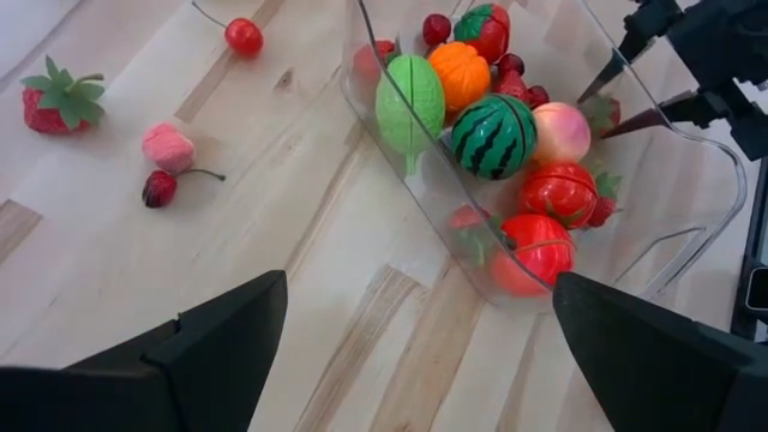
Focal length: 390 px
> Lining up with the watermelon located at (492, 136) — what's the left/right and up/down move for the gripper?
Right by 61 mm; up by 19 mm.
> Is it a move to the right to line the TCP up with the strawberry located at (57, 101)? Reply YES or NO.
NO.
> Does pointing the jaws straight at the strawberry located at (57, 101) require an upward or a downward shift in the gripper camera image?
Up.
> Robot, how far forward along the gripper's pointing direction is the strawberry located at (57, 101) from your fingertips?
138 mm.
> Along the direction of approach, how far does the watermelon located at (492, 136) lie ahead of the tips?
173 mm.
